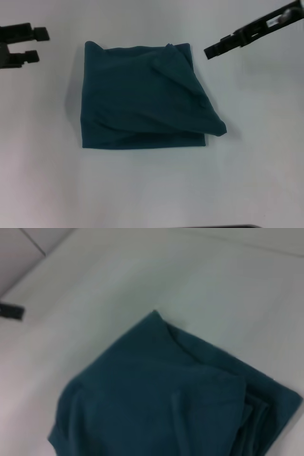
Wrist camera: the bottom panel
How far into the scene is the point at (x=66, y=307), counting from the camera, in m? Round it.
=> 0.59 m.
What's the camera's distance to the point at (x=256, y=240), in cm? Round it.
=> 46 cm.
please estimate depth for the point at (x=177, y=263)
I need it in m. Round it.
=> 0.51 m.
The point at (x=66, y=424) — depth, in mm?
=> 400 mm.
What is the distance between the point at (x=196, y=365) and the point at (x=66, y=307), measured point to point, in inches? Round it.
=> 13 in.
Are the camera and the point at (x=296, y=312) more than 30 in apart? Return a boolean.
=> False
